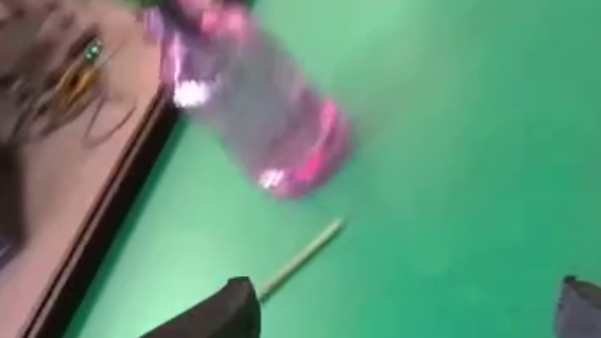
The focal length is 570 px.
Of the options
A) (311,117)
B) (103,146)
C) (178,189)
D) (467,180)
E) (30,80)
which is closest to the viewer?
(467,180)

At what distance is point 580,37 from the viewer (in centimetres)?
28.5

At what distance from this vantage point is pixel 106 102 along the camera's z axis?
2.507m

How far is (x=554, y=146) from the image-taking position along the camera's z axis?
0.258 m

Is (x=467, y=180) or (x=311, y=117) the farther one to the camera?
(x=311, y=117)

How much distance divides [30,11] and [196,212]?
344.9 centimetres

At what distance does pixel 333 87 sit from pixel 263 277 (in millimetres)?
134

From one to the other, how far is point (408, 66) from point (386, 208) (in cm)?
10.0

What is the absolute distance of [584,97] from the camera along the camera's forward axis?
0.264m

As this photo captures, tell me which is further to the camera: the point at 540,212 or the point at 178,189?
the point at 178,189

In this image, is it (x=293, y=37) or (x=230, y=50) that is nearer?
(x=230, y=50)

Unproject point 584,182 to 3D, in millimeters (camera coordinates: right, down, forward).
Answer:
(125, 6, 241)

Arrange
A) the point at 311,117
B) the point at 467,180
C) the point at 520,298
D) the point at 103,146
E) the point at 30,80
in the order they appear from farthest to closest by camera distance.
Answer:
the point at 30,80
the point at 103,146
the point at 311,117
the point at 467,180
the point at 520,298

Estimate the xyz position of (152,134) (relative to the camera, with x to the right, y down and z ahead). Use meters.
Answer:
(-0.110, -0.025, 0.446)

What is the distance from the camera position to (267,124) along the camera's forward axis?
0.290 meters

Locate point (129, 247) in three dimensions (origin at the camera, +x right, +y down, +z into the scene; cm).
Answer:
(-11.6, 5.4, 40.3)

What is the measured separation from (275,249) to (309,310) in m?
0.049

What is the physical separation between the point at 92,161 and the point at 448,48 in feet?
7.086

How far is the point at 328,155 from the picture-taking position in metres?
0.322

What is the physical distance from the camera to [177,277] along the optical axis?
1.174 ft

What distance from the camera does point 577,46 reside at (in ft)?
0.929

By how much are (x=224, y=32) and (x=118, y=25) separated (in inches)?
109.92

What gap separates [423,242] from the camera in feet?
0.888
